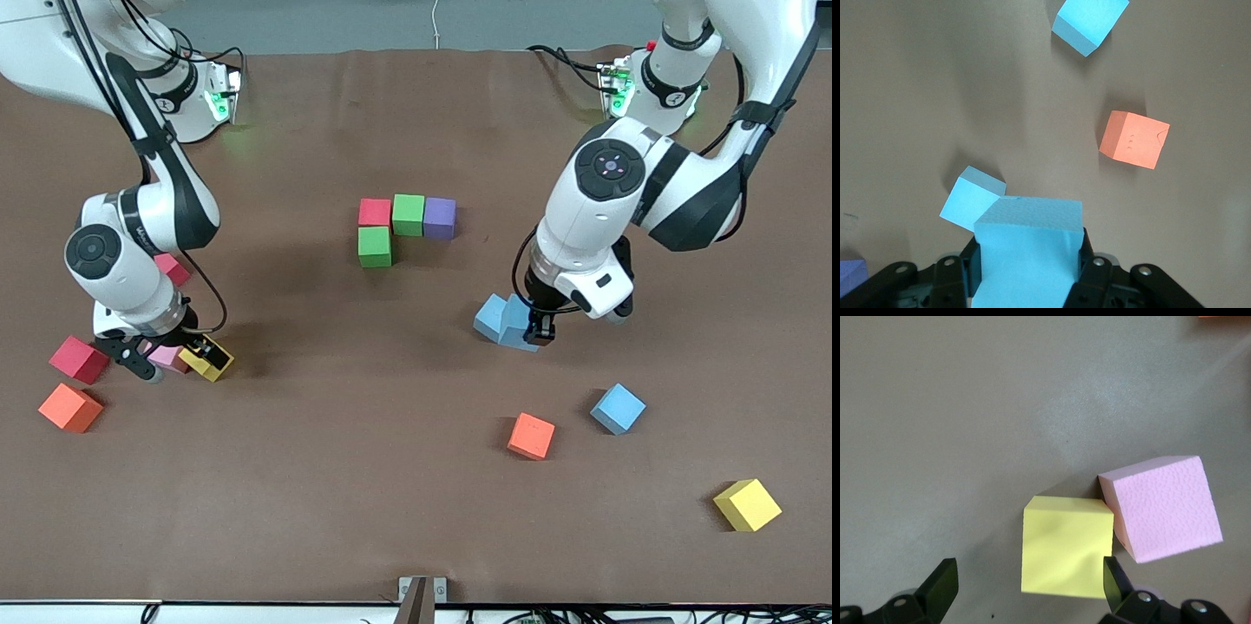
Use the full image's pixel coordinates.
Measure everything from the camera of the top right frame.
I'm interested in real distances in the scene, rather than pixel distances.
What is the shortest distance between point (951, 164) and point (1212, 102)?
403 millimetres

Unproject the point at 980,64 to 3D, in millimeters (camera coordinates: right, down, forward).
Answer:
(-90, -123, 333)

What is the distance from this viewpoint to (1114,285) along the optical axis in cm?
10.2

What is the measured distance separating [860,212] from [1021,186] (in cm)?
23.5

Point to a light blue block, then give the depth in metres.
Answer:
[1028, 254], 0.130 metres

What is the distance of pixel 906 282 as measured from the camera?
0.339ft

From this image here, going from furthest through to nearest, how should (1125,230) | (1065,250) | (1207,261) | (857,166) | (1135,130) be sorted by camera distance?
(1207,261)
(1125,230)
(857,166)
(1135,130)
(1065,250)

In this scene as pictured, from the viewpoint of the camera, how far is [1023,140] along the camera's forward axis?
0.360 metres

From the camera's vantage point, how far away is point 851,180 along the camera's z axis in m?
0.346

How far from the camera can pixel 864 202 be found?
35.4 cm

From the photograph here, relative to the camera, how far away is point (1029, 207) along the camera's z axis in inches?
6.03

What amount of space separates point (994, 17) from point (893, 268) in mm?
318

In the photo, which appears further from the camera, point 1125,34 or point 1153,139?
point 1125,34

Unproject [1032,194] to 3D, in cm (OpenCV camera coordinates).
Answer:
(-2.2, 5.8, 37.8)

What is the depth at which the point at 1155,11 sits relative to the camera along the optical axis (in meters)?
0.343

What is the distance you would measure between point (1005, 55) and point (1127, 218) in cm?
30.7

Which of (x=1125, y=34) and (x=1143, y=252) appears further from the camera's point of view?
(x=1143, y=252)

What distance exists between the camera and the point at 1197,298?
1.474 ft
